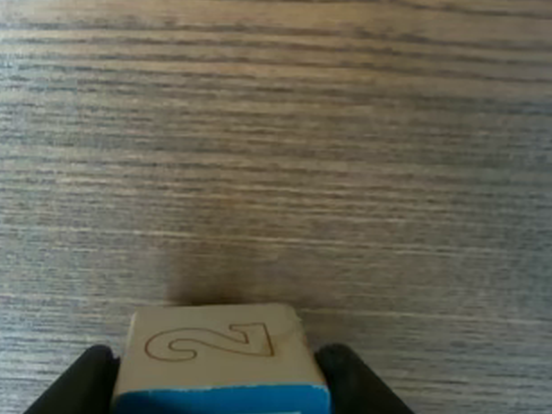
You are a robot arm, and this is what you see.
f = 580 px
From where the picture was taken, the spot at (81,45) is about 10.7 centimeters away.
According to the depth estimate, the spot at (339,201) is 11.8 centimeters from the camera.
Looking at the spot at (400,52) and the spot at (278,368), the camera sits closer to the spot at (278,368).
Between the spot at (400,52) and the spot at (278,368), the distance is 6.3 centimeters.
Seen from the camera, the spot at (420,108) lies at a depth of 11.4 centimeters.
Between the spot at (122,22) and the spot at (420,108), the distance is 5.9 centimeters.
